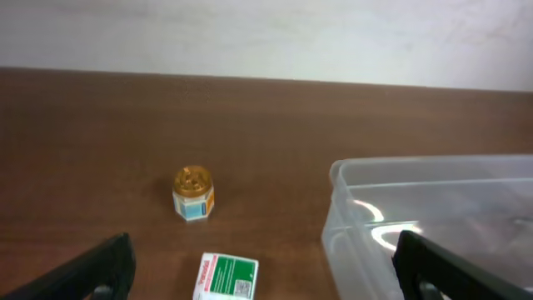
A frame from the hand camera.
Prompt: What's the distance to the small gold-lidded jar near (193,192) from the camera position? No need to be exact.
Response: 27 cm

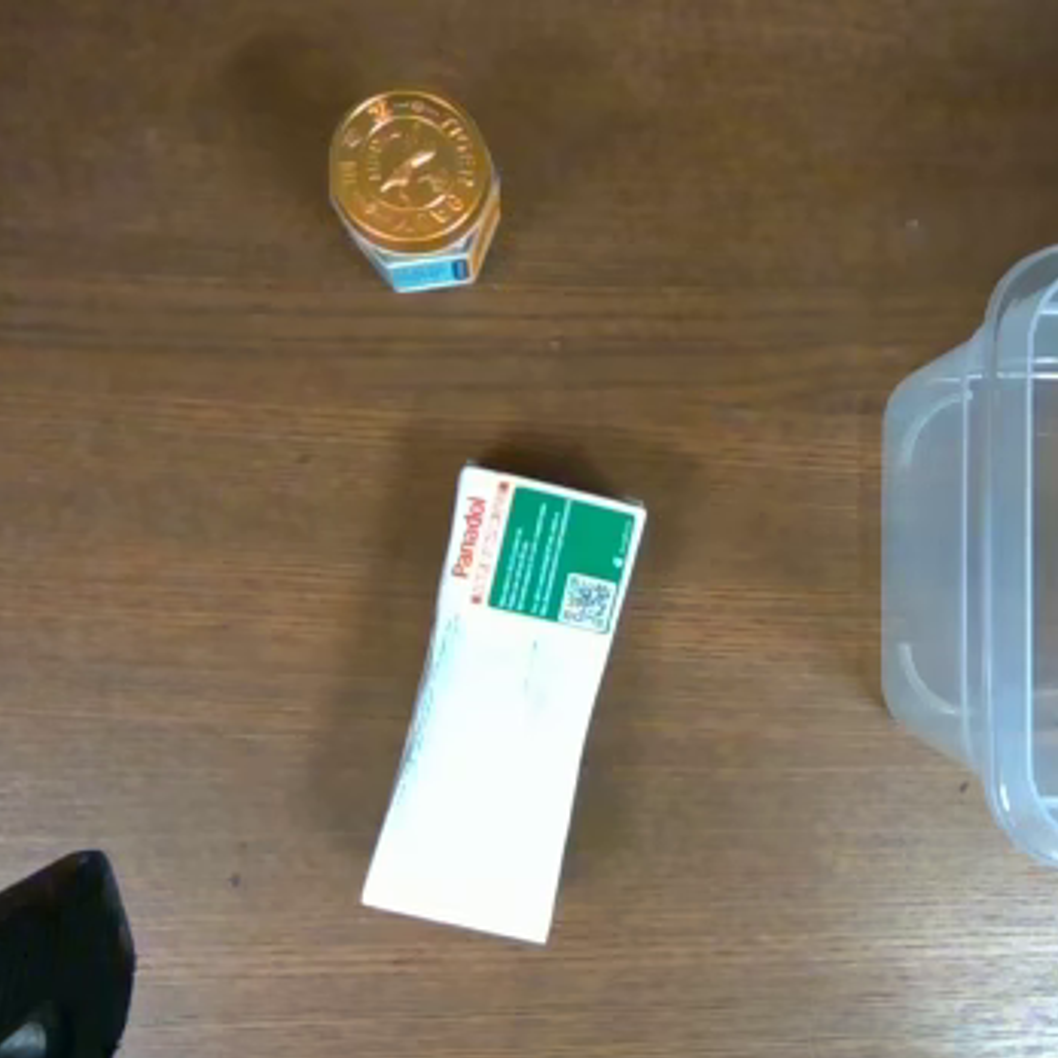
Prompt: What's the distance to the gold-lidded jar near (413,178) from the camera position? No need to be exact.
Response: 24 cm

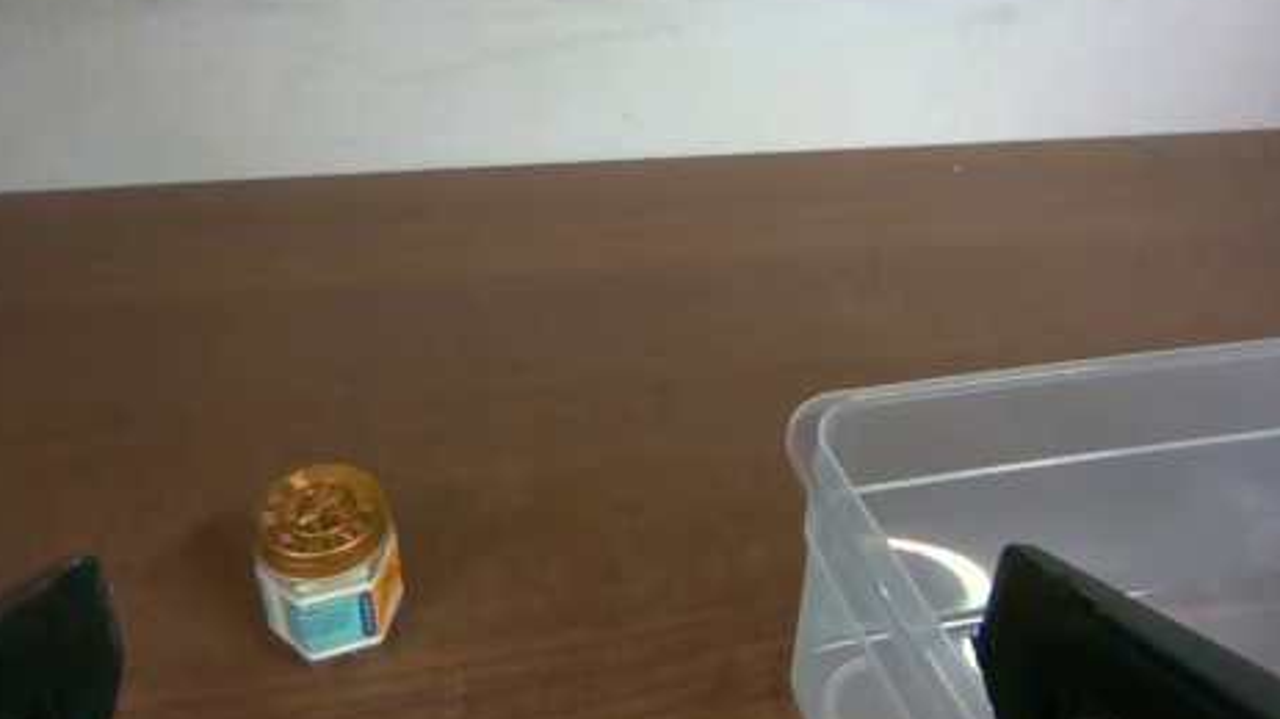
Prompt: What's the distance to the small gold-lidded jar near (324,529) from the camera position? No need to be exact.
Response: 27 cm

